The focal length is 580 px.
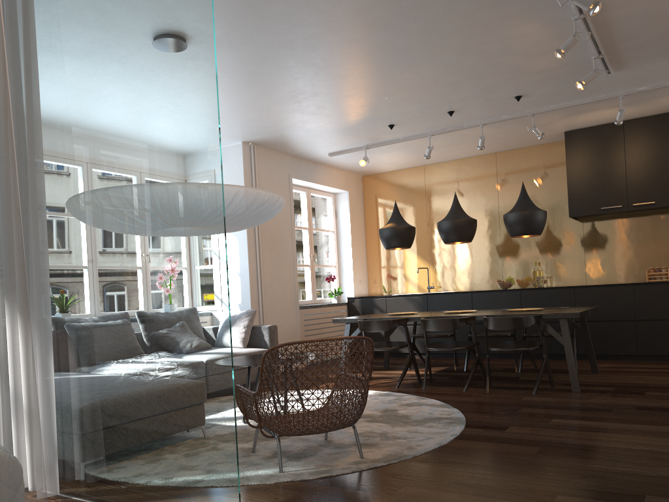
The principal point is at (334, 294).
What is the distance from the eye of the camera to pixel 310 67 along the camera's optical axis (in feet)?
15.4

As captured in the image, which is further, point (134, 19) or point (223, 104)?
point (223, 104)

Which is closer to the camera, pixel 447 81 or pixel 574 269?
pixel 447 81

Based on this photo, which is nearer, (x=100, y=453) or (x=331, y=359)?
(x=100, y=453)

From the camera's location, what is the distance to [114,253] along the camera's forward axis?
8.74 ft

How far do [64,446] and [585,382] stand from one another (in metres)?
4.46

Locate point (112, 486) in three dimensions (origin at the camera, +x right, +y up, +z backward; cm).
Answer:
(-105, -91, -272)

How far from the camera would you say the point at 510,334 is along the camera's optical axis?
20.5 ft

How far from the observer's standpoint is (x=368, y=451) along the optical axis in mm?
3414

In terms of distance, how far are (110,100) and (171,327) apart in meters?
1.09

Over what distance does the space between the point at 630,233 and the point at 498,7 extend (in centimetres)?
436

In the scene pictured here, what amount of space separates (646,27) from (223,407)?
13.6ft

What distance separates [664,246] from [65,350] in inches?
266

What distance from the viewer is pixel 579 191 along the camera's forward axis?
701 centimetres

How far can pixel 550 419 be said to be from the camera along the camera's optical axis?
4.00 meters

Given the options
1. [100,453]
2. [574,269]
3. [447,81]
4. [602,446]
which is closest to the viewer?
[100,453]

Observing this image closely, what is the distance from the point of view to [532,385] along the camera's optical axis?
5338mm

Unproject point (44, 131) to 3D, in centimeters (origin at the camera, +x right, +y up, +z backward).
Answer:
(-147, 83, -293)

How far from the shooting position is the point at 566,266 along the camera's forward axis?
757 centimetres

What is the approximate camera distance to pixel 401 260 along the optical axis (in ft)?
29.0

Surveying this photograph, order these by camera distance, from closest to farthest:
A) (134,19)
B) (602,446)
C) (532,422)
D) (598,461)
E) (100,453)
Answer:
(134,19) → (100,453) → (598,461) → (602,446) → (532,422)

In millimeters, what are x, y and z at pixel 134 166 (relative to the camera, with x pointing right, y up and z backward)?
(-892, 570, -2574)

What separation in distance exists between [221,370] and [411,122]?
188 inches
